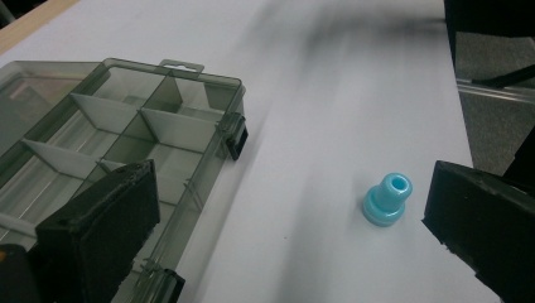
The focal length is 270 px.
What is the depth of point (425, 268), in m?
0.175
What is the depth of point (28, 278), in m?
0.046
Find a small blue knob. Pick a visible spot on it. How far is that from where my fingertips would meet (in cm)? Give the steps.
Where the fingertips would meet: at (290, 169), depth: about 11.4 cm
Small blue knob: at (384, 207), depth: about 17.6 cm
Ahead = object depth - fingertip depth = 17.6 - 11.4 = 6.2 cm
Right of the fingertips: about 6.6 cm
Down from the fingertips: about 2.9 cm
Straight-line distance = sqrt(ahead^2 + right^2 + down^2) = sqrt(6.2^2 + 6.6^2 + 2.9^2) = 9.5 cm
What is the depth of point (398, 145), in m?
0.233
